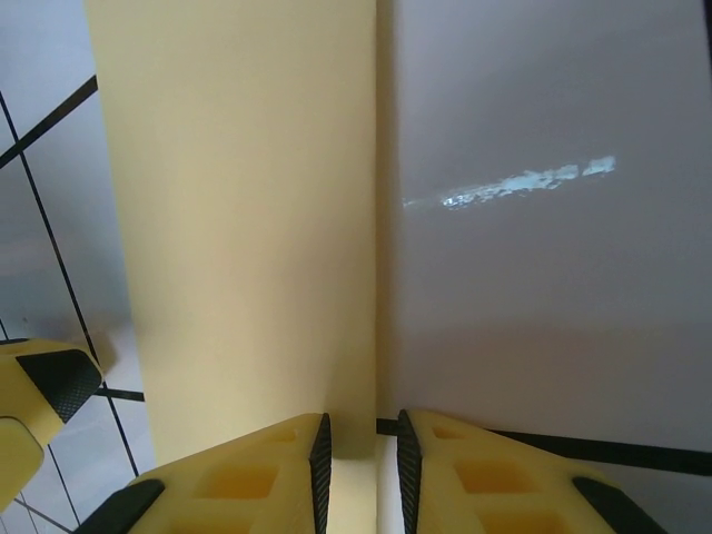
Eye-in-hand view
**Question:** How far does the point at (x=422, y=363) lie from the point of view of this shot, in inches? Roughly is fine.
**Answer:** 3 in

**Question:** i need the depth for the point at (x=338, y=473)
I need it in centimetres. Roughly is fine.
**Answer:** 11 cm

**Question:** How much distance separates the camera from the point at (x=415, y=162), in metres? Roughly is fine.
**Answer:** 0.08 m

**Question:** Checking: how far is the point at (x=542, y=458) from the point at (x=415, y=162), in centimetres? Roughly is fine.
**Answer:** 5 cm

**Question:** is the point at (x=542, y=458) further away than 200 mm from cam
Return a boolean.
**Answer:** False

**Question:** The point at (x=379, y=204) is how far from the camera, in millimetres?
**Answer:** 82 mm

